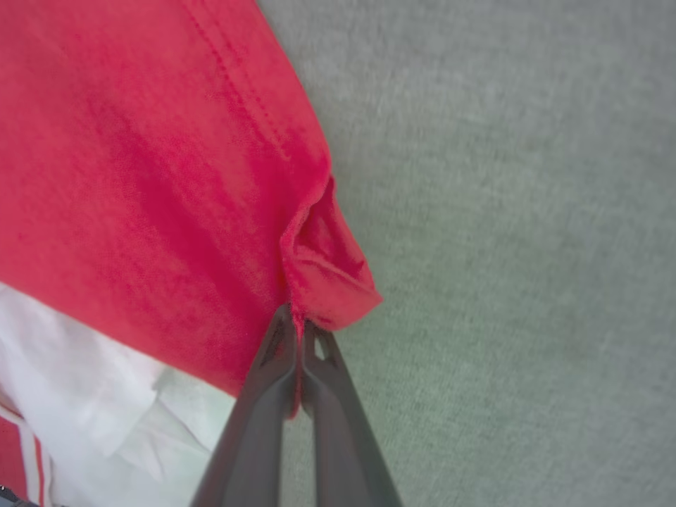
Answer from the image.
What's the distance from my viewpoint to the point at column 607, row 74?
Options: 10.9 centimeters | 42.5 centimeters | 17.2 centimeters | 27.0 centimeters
10.9 centimeters
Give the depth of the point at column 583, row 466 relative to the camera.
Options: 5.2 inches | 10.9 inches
5.2 inches
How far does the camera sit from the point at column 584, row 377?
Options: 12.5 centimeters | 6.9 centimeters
12.5 centimeters
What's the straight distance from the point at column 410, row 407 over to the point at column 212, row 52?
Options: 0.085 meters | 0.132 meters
0.132 meters
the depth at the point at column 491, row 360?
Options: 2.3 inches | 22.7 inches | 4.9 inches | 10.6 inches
4.9 inches
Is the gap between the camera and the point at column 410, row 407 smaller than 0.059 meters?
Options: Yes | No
No
